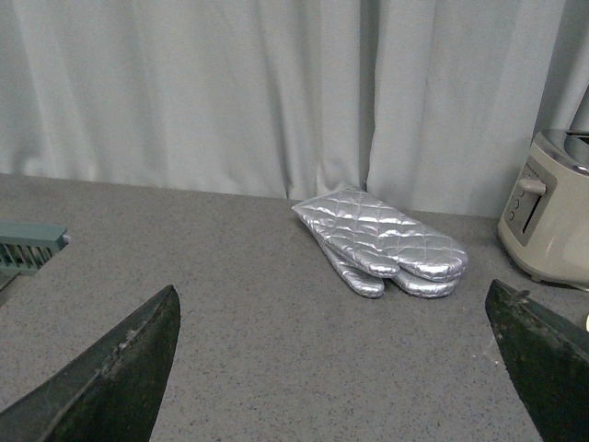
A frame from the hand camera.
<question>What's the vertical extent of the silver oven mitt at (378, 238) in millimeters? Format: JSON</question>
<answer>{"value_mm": 49}</answer>
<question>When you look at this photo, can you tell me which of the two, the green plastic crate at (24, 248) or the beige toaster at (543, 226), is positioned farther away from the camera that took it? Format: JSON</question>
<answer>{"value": "green plastic crate"}</answer>
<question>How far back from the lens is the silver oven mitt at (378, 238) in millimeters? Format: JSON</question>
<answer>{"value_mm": 568}</answer>
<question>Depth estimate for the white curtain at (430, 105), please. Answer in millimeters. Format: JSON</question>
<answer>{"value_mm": 598}</answer>
